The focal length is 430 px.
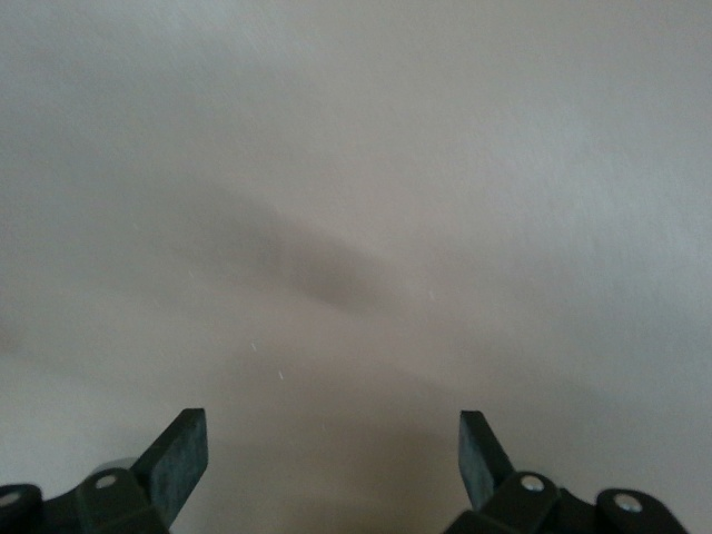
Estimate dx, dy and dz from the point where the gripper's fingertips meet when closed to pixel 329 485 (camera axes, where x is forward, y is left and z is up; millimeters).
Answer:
(140, 11, -89)

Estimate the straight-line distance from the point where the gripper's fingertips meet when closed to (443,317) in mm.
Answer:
119

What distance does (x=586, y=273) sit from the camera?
247mm

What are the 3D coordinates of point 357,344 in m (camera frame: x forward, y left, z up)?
(0.270, 0.001, -0.045)

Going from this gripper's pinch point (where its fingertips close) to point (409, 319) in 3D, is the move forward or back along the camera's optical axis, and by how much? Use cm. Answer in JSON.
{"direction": "forward", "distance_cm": 9.8}

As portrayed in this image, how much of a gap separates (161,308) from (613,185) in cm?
27.4

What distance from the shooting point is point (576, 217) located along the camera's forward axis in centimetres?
23.8

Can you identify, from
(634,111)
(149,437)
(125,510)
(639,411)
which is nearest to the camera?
(125,510)

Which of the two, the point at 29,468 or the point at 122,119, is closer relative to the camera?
the point at 122,119

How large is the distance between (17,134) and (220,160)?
4.68 inches

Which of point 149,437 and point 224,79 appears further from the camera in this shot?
point 149,437

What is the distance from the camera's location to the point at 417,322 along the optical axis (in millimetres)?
263

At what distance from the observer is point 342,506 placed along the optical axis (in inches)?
12.16

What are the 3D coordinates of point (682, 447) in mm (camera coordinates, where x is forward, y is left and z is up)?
(277, -209, -114)

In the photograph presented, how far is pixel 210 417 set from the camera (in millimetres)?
293

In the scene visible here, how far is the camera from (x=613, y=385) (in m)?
0.27

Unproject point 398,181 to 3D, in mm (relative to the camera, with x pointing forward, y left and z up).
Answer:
(239, -22, 50)

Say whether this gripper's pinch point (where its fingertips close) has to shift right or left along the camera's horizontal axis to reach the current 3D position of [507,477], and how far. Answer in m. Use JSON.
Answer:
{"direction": "right", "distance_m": 0.049}

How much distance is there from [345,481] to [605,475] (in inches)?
6.94

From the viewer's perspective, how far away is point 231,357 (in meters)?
0.28

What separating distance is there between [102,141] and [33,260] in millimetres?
92

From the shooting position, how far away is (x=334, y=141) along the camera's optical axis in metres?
0.23

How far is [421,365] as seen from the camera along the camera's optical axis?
0.27 meters

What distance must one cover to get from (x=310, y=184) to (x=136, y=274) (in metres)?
0.12

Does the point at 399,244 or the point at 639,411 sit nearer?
the point at 399,244

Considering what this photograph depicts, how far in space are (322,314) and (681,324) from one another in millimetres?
214

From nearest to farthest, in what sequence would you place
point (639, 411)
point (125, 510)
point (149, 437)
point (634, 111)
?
point (125, 510), point (634, 111), point (639, 411), point (149, 437)
